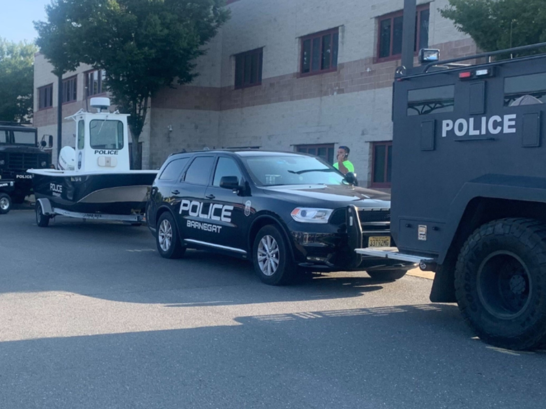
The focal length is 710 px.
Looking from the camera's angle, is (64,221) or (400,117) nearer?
(400,117)

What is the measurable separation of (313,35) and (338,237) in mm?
14538

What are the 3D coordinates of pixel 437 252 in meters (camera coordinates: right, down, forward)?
(1.54, 0.45, 6.64)

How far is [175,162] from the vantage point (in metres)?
11.8

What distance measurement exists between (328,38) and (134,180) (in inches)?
360

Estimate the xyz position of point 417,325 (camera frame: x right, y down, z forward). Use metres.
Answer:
(1.41, 1.19, 6.96)

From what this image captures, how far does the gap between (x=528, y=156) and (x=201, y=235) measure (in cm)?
570

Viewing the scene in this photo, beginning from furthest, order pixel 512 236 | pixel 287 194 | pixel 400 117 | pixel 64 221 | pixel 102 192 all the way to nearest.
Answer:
pixel 64 221
pixel 102 192
pixel 287 194
pixel 400 117
pixel 512 236

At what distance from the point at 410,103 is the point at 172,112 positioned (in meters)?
20.8

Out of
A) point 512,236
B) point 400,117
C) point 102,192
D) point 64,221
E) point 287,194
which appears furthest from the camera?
point 64,221

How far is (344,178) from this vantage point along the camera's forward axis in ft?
34.2

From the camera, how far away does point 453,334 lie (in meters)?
6.60

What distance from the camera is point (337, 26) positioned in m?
20.8

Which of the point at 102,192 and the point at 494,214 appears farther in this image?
the point at 102,192

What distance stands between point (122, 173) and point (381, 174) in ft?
25.3

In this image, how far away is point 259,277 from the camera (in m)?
9.26

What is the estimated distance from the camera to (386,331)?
22.0 ft

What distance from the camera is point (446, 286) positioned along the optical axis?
6738mm

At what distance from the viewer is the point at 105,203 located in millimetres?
15242

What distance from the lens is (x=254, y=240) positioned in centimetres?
945

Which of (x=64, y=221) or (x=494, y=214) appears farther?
(x=64, y=221)

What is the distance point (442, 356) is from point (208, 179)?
567cm

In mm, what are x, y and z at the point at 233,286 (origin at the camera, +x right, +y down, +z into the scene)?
(-499, 1046, 9016)
